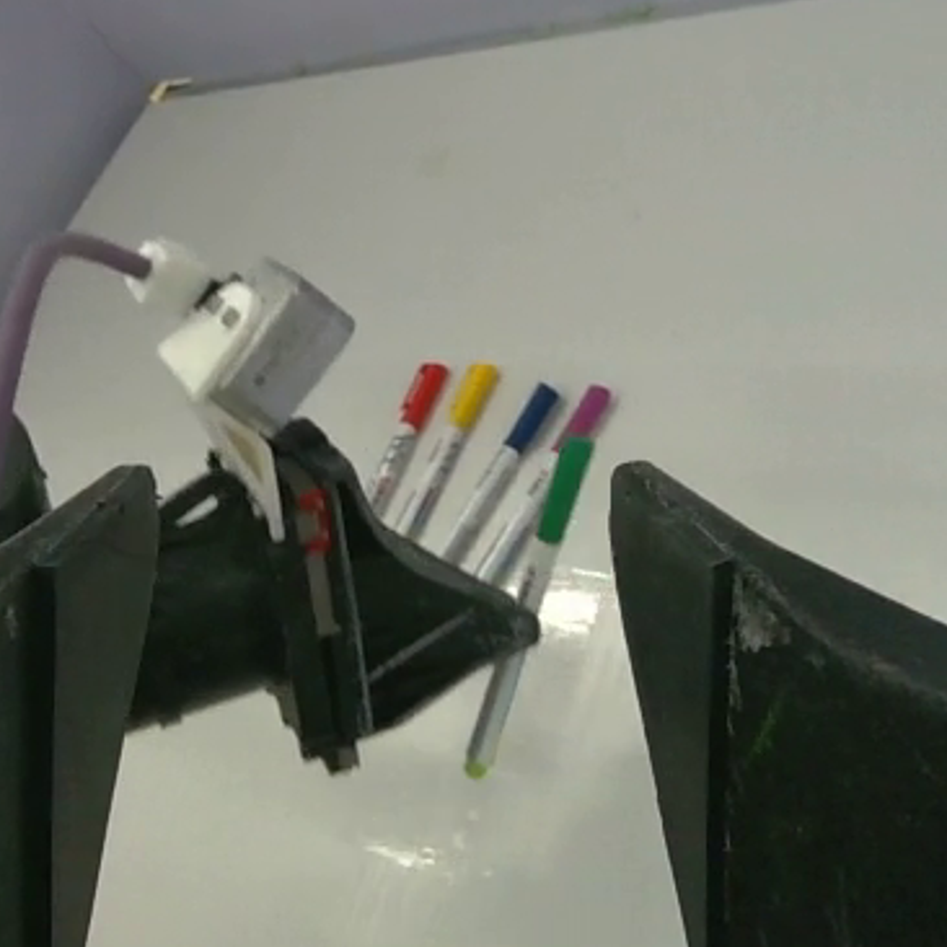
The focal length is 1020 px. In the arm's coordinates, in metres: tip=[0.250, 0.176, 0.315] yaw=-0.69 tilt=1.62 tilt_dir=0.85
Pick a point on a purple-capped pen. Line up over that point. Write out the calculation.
Purple-capped pen: pixel (593, 402)
Spot straight below the gripper: (803, 940)
Gap right in the picture ≈ -0.036 m
Gap up in the picture ≈ 0.244 m
Picture right, in the arm's axes = (cos(yaw), sin(yaw)) = (cos(-0.69), sin(-0.69)) = (0.771, -0.637)
Picture up, in the arm's axes = (-sin(yaw), cos(yaw)) = (0.637, 0.771)
Move = gap right × picture right + gap up × picture up = -0.036 × (0.771, -0.637) + 0.244 × (0.637, 0.771) = (0.128, 0.211) m
New position = tip + move = (0.250, 0.176) + (0.128, 0.211) = (0.378, 0.387) m
Distance to move = √(0.128² + 0.211²) = 0.247 m
Lined up before moving (within 0.02 m)? 0.247 ≥ 0.02, so no
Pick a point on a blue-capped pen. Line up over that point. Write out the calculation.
Blue-capped pen: pixel (503, 469)
Spot straight below the gripper: (803, 940)
Gap right in the picture ≈ -0.087 m
Gap up in the picture ≈ 0.222 m
Picture right, in the arm's axes = (cos(yaw), sin(yaw)) = (cos(-0.69), sin(-0.69)) = (0.771, -0.637)
Picture up, in the arm's axes = (-sin(yaw), cos(yaw)) = (0.637, 0.771)
Move = gap right × picture right + gap up × picture up = -0.087 × (0.771, -0.637) + 0.222 × (0.637, 0.771) = (0.074, 0.227) m
New position = tip + move = (0.250, 0.176) + (0.074, 0.227) = (0.324, 0.403) m
Distance to move = √(0.074² + 0.227²) = 0.239 m
Lined up before moving (within 0.02 m)? 0.239 ≥ 0.02, so no
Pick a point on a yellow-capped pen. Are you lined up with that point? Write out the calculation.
Yellow-capped pen: pixel (479, 379)
Spot straight below the gripper: (803, 940)
Gap right in the picture ≈ -0.094 m
Gap up in the picture ≈ 0.283 m
Picture right, in the arm's axes = (cos(yaw), sin(yaw)) = (cos(-0.69), sin(-0.69)) = (0.771, -0.637)
Picture up, in the arm's axes = (-sin(yaw), cos(yaw)) = (0.637, 0.771)
Move = gap right × picture right + gap up × picture up = -0.094 × (0.771, -0.637) + 0.283 × (0.637, 0.771) = (0.108, 0.278) m
New position = tip + move = (0.250, 0.176) + (0.108, 0.278) = (0.358, 0.454) m
Distance to move = √(0.108² + 0.278²) = 0.298 m
Lined up (within 0.02 m)? 0.298 ≥ 0.02, so no
